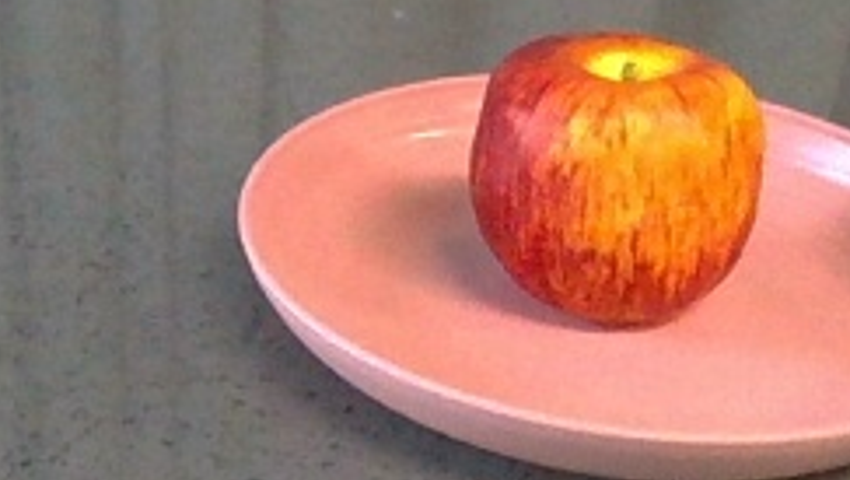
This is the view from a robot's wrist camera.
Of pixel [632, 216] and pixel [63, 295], pixel [632, 216] is higher.
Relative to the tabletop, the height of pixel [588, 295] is 19 mm.
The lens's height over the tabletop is 185 mm.
